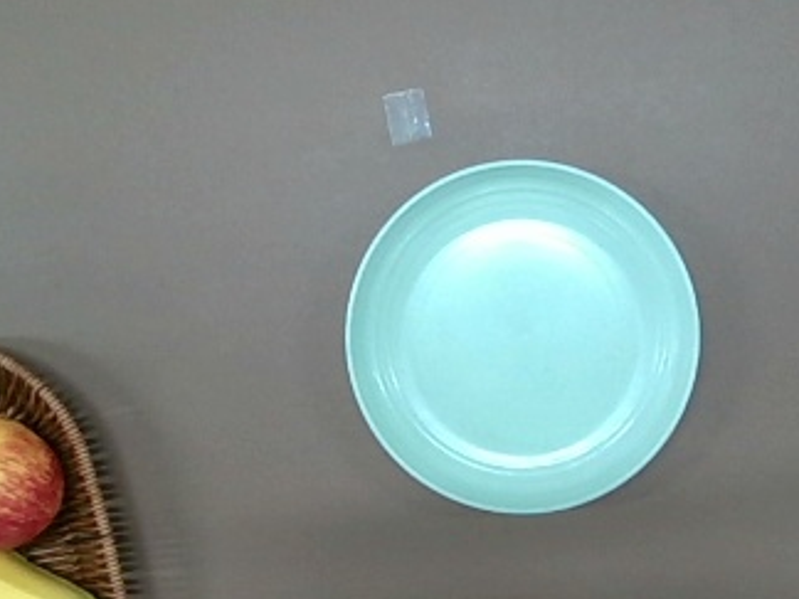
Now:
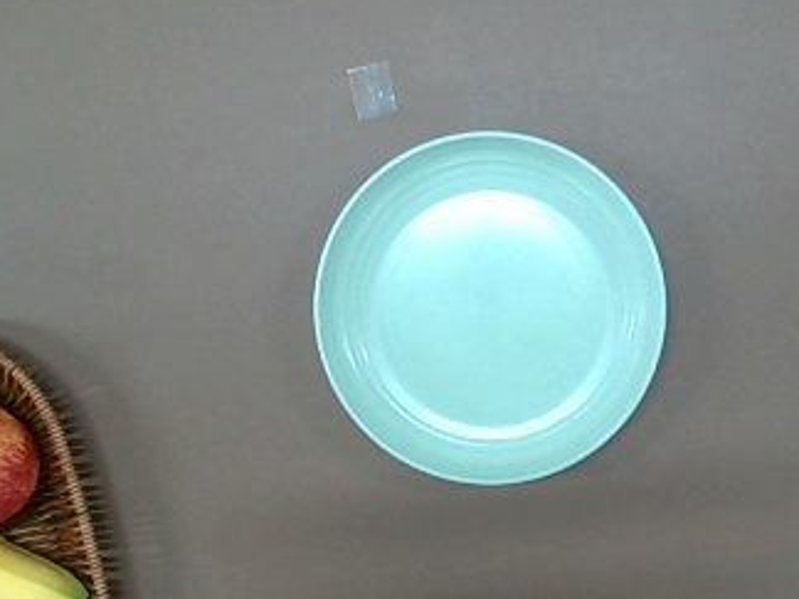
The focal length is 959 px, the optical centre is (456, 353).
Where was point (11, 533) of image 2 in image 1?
[33, 554]
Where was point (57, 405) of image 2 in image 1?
[83, 425]
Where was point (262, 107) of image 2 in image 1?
[297, 130]
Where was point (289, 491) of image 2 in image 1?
[315, 516]
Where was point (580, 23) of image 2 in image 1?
[617, 53]
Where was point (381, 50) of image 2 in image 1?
[417, 76]
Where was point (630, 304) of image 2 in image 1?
[662, 334]
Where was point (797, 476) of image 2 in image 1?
out of view
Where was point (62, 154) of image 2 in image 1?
[94, 173]
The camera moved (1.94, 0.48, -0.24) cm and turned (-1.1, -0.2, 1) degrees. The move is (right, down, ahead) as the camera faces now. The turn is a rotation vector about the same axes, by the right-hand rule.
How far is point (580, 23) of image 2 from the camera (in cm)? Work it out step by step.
In image 1: (617, 53)
Lens distortion: small
Corrected for the turn = (617, 53) rotated by (1.1, 0.2, -1) degrees = (616, 30)
Shift in x = 616 - 580 = 36 px
Pixels from centre = 616 - 456 = 160 px
Depth = (focal length * move right - pixels from centre * move ahead) / shift = (959 * 1.94 - 160 * (-0.24)) / 36 = (1860.46 - (-38.4)) / 36 = 1898.86 / 36 = 52.7 cm
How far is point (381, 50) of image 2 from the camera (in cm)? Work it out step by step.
In image 1: (417, 76)
Lens distortion: small
Corrected for the turn = (417, 76) rotated by (1.1, 0.2, -1) degrees = (415, 57)
Shift in x = 415 - 381 = 34 px
Pixels from centre = 415 - 456 = -41 px
Depth = (focal length * move right - pixels from centre * move ahead) / shift = (959 * 1.94 - (-41) * (-0.24)) / 34 = (1860.46 - 9.84) / 34 = 1850.62 / 34 = 54.4 cm
